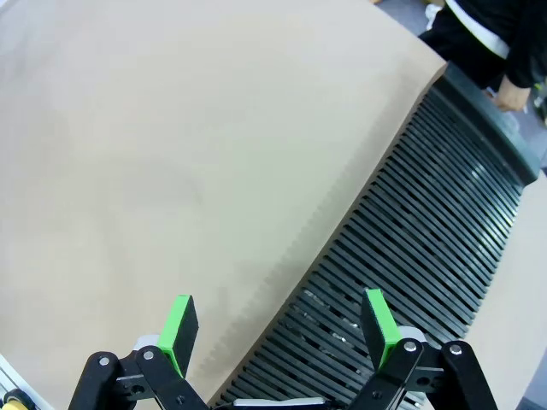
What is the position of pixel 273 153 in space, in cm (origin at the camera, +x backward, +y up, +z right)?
(-26.1, 5.0, 0.0)

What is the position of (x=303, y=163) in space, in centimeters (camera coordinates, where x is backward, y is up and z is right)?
(-26.3, 4.2, 2.5)

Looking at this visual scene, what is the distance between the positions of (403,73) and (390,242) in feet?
0.64

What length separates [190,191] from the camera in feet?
0.81

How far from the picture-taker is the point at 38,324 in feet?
0.68

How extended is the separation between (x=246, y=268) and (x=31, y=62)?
337 mm

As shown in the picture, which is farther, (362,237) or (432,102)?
(432,102)

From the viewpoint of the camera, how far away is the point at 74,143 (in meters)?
0.24

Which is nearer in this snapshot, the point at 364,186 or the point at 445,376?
the point at 445,376

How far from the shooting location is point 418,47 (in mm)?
313

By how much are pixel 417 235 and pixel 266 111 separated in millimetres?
173

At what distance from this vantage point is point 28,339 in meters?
0.20

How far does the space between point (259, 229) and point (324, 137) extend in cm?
10.2

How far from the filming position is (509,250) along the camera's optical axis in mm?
259

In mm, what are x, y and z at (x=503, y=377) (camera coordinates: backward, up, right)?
(-230, -180, 249)

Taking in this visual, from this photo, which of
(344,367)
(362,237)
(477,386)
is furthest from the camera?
(362,237)

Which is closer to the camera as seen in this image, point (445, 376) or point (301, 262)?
point (445, 376)

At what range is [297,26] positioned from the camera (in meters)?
0.29

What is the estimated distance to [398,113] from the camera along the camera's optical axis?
0.943ft

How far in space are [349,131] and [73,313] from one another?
29.6 centimetres

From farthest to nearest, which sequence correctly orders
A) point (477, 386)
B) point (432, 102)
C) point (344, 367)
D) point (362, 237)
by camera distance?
point (432, 102) → point (362, 237) → point (344, 367) → point (477, 386)

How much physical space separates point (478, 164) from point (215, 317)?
29.4cm

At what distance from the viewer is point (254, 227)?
0.813ft
